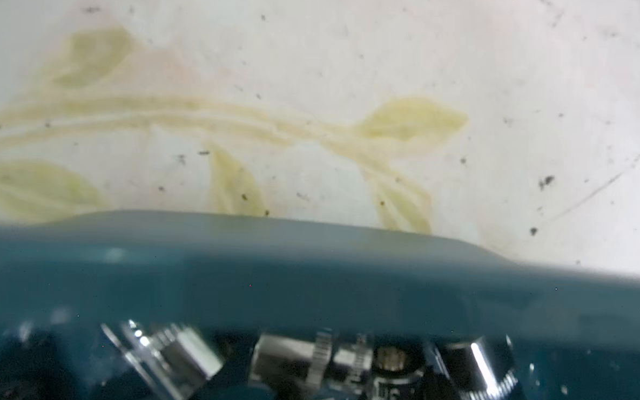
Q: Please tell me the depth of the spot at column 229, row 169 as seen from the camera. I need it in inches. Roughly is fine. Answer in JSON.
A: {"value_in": 4}
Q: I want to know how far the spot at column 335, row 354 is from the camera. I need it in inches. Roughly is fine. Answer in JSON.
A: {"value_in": 3}
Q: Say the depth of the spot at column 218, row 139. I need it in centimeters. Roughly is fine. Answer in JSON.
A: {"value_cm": 9}
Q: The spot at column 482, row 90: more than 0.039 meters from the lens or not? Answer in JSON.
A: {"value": true}
